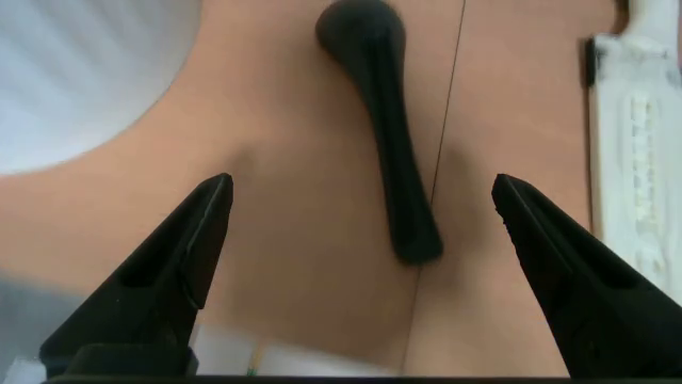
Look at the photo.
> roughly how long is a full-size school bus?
about 12 metres
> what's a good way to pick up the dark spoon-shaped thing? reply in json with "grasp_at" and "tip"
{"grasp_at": "the narrow handle", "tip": "close the fingers across the handle's width and lift gently so it doesn't twist"}
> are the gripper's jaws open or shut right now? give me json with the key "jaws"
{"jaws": "open"}
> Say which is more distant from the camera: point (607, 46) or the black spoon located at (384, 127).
point (607, 46)
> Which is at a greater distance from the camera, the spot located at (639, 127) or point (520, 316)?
the spot located at (639, 127)
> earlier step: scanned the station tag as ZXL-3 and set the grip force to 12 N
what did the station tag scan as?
ZXL-3
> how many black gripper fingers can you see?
there are two black gripper fingers in view.
